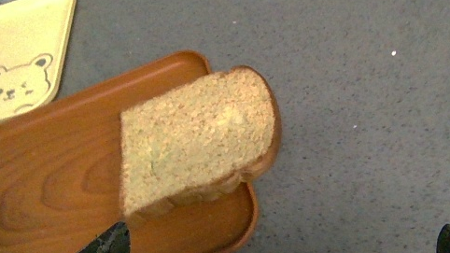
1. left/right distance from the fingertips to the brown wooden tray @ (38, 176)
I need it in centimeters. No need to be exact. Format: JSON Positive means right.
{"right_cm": -21}
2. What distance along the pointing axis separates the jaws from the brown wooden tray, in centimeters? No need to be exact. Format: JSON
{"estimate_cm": 22}
